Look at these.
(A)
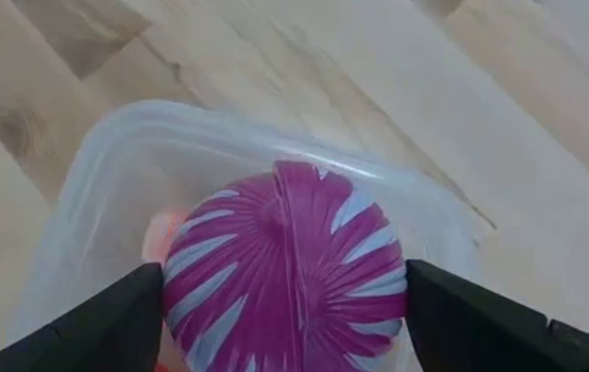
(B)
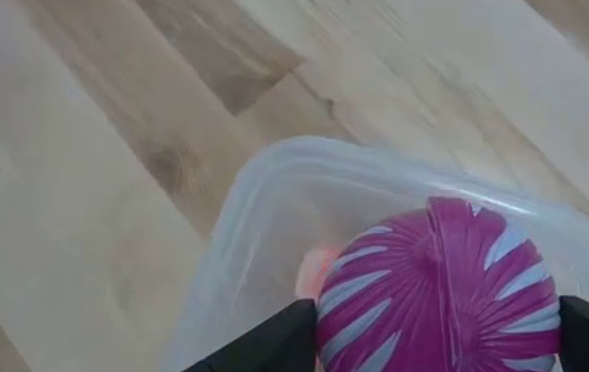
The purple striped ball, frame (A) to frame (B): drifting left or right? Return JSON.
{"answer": "right"}
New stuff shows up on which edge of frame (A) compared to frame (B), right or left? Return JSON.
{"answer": "right"}
